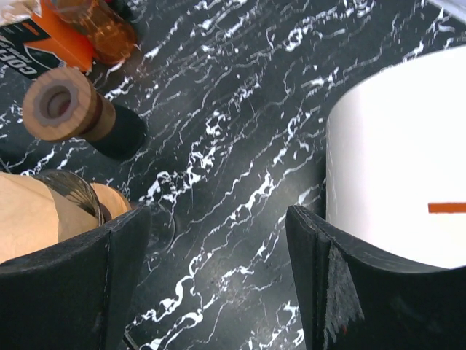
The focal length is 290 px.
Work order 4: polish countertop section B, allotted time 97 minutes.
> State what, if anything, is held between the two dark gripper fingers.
Nothing is held between the gripper fingers.
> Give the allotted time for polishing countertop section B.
97 minutes
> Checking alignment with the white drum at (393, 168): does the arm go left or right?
Going by the photo, right.
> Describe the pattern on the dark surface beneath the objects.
White, marble-like veins
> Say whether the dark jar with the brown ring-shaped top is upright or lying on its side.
The jar is standing upright.
